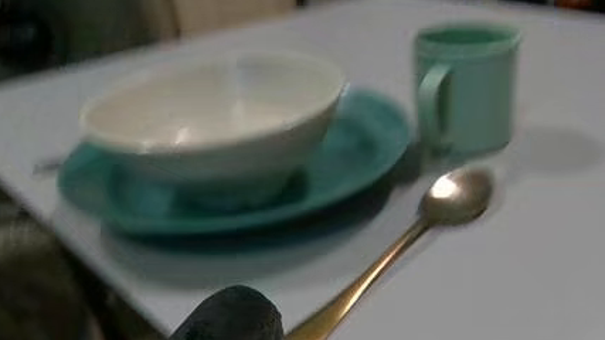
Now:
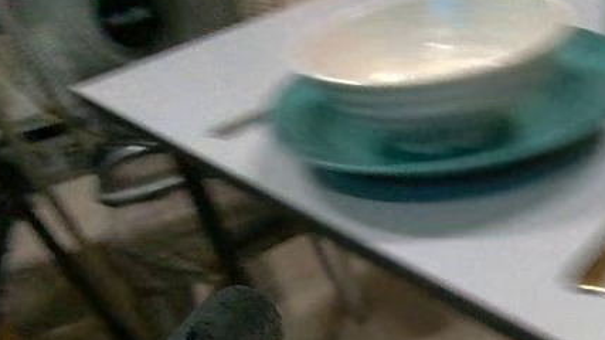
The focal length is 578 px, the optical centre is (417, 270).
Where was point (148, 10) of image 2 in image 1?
[38, 28]
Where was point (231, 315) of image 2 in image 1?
on the gripper
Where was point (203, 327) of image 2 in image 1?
on the gripper
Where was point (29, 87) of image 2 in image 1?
out of view
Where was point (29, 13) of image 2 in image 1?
out of view
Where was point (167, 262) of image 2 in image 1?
[38, 285]
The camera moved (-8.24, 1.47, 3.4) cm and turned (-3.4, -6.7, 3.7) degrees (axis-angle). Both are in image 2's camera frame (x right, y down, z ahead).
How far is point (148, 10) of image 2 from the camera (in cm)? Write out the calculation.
Same point in image 1: (38, 28)
Lens distortion: small
Corrected for the turn = (38, 28) rotated by (3.4, 6.7, -3.7) degrees = (106, 27)
Parallax in x = 106 - 148 = -42 px
Pixels from centre = 106 - 417 = -311 px
Depth = (focal length * move right - pixels from centre * move ahead) / parallax = (578 * (-8.24) - (-311) * 3.4) / (-42) = (-4762.72 - (-1057.4)) / (-42) = -3705.32 / (-42) = 88.2 cm
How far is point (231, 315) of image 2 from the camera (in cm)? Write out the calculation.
Same point in image 1: it moves with the camera, so can't triangulate
Depth by eye ~ 8.2 cm
